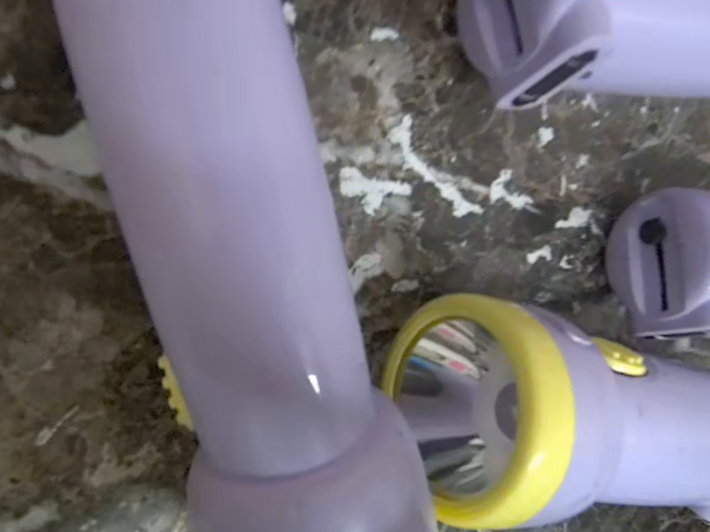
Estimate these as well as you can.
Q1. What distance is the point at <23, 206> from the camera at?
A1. About 4 in from the camera.

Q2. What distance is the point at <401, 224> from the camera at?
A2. About 6 in from the camera.

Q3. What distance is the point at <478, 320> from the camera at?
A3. About 5 in from the camera.

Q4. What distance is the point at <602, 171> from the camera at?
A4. About 7 in from the camera.

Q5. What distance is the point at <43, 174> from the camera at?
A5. About 4 in from the camera.

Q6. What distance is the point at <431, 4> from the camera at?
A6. About 6 in from the camera.

